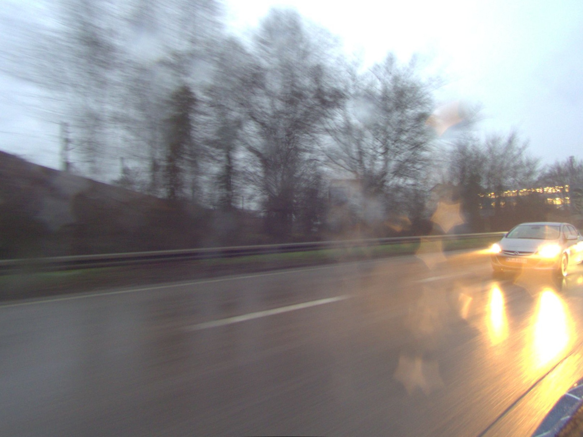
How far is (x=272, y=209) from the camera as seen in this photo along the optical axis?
18.1 meters

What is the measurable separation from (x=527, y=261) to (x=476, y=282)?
2.41m

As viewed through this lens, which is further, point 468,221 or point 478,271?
point 468,221

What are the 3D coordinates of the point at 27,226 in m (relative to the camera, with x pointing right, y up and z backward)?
(-7.71, -0.23, -10.44)

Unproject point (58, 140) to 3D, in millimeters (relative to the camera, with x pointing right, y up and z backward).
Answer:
(-6928, 2233, -10600)

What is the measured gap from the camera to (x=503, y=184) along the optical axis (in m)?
36.1

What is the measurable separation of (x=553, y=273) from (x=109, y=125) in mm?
12816

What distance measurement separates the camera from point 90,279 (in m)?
8.41

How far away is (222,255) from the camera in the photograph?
11.0 meters

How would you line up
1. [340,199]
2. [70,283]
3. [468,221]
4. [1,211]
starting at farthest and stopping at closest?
[468,221] > [340,199] > [1,211] > [70,283]

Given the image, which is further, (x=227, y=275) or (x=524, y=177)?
(x=524, y=177)

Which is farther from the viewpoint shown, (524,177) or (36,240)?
(524,177)

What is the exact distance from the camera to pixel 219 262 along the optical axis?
1197cm

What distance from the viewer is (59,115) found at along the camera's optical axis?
9303mm

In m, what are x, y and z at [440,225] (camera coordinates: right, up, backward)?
(11.04, -0.48, -26.95)

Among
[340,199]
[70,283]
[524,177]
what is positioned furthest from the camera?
[524,177]

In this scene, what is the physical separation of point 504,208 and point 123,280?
34.5m

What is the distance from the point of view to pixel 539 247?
391 inches

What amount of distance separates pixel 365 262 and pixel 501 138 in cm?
3047

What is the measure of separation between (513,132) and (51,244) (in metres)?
37.4

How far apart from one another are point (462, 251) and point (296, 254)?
345 inches

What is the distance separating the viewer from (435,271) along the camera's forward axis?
10435 millimetres

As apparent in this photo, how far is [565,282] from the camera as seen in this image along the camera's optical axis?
31.1 feet
